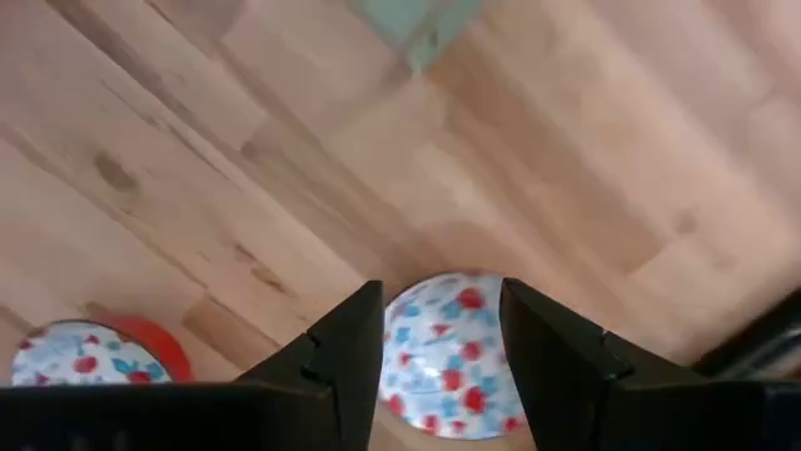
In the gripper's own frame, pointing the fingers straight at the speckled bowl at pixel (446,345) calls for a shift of 2 centimeters right and 13 centimeters down.
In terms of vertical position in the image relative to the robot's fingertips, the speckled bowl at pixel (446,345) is further down.
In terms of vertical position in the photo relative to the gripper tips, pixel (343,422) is further down.
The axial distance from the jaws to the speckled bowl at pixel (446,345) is 15 centimeters.
